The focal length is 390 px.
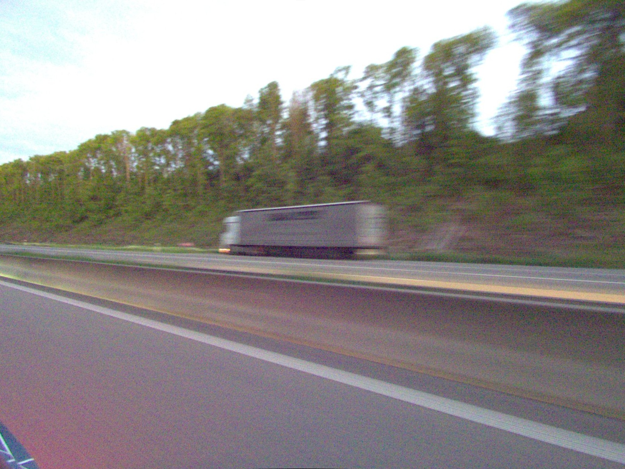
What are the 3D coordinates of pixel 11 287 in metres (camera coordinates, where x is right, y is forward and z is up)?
(-9.56, 12.13, -1.62)

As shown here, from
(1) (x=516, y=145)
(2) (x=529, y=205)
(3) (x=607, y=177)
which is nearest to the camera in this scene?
(3) (x=607, y=177)

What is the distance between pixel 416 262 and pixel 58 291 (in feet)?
70.7

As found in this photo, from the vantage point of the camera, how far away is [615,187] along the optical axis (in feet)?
132

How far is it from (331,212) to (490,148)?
35410 mm

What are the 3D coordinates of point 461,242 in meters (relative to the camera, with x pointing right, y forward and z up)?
(14.40, 38.00, -0.76)

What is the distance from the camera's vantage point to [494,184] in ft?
164

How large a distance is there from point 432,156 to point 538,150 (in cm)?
1356

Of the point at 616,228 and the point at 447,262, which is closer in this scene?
the point at 447,262

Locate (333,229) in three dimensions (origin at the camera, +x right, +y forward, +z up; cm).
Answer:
(151, 2847, 37)

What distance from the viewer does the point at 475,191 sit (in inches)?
1747

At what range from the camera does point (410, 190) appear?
54.8 m

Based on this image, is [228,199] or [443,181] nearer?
[443,181]

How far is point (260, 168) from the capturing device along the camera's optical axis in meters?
74.6

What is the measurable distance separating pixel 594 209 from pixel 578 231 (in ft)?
17.6

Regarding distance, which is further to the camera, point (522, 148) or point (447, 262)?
point (522, 148)

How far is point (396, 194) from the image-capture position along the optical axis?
53111 mm

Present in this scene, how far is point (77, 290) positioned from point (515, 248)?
110 ft

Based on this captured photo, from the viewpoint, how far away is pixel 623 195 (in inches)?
1461

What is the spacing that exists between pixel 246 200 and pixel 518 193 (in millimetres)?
47583

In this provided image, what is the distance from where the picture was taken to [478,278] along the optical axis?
16124 mm

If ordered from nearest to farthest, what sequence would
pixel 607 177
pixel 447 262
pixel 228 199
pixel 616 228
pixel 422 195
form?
pixel 447 262 < pixel 616 228 < pixel 607 177 < pixel 422 195 < pixel 228 199

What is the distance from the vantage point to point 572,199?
37830 mm
